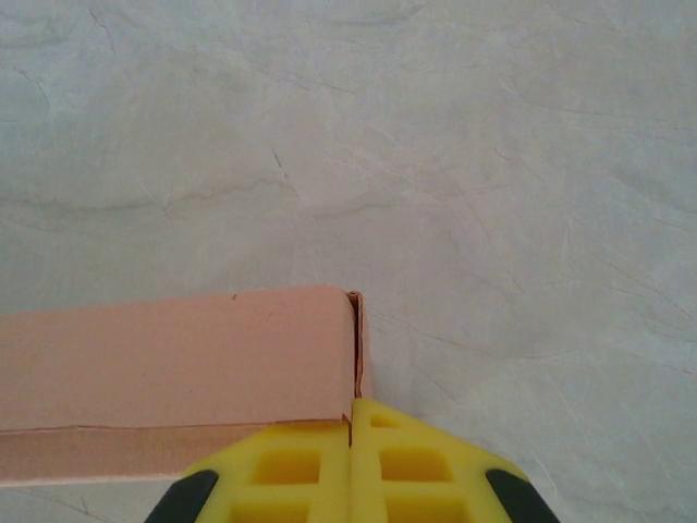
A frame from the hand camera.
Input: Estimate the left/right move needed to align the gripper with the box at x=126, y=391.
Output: Left by 1.9 in
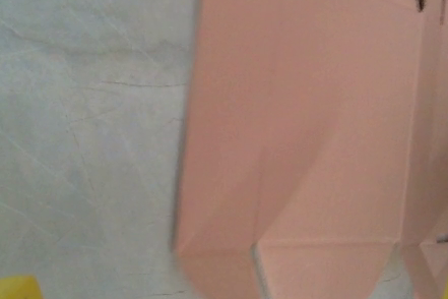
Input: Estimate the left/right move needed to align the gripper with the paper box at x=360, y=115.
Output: Right by 2.8 in
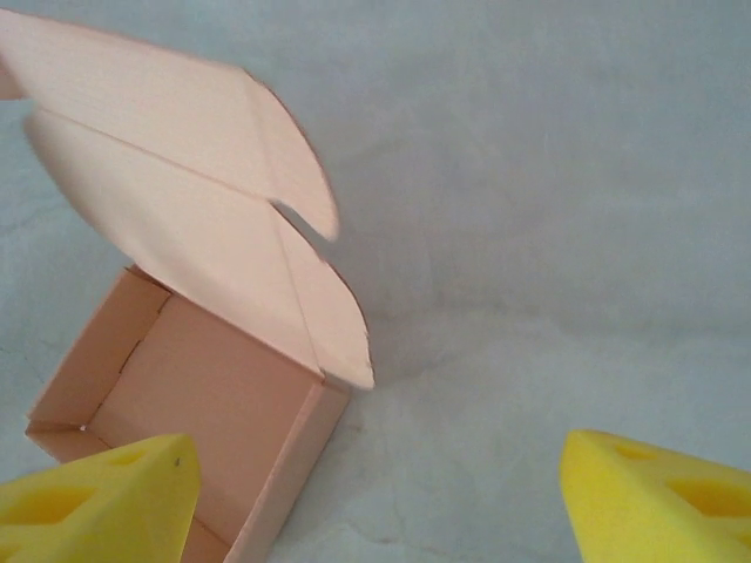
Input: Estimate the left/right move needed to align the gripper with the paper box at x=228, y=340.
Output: Left by 3.5 in
